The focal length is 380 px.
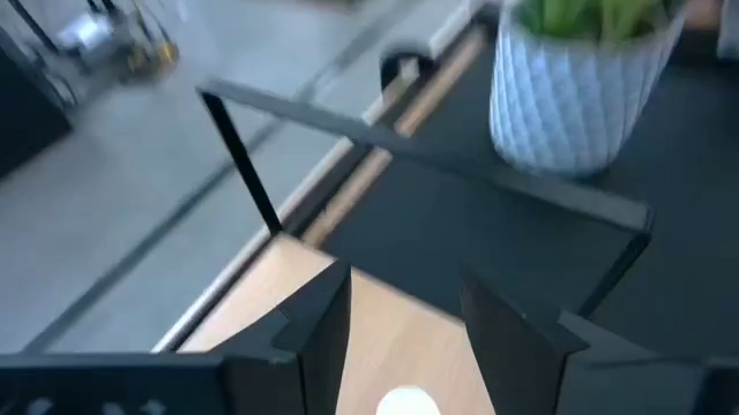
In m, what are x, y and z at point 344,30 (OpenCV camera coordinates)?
(-0.178, -1.143, 2.357)

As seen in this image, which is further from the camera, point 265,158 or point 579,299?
point 265,158

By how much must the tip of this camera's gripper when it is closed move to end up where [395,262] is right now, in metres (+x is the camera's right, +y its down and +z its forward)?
(0.009, 0.024, 0.208)

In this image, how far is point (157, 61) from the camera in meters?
2.350

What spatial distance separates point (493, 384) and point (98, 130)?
2.478 meters

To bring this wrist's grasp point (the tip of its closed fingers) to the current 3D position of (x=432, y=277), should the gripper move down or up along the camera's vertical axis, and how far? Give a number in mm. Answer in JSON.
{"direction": "down", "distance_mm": 35}

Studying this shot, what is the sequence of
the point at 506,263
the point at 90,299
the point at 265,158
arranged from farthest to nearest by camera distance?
the point at 265,158 > the point at 90,299 > the point at 506,263

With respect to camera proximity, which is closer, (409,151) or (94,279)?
(409,151)

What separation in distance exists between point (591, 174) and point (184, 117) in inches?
81.92

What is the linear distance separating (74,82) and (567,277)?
299.5 centimetres

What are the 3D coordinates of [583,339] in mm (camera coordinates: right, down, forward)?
(35, 21, 62)

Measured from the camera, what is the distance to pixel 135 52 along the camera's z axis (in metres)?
2.448

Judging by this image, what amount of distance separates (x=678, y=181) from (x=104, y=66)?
3.037 m

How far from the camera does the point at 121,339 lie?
48.46 inches

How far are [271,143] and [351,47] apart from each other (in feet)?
2.846

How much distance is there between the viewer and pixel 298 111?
165 millimetres

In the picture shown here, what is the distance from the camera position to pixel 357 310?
24.6 cm

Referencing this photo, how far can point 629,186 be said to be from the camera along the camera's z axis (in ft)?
1.092

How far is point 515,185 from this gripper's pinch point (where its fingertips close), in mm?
47

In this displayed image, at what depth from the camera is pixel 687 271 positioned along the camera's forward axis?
0.277m

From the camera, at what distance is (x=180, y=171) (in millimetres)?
1710

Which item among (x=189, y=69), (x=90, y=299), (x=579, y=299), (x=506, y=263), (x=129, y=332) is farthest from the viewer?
(x=189, y=69)

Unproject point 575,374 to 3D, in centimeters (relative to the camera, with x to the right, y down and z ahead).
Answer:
(3.0, 2.4, 5.5)

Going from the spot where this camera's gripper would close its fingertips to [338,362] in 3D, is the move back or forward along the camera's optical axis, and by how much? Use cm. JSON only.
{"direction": "back", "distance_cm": 2.4}

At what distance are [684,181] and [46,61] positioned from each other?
3166mm

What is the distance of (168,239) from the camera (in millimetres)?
1471
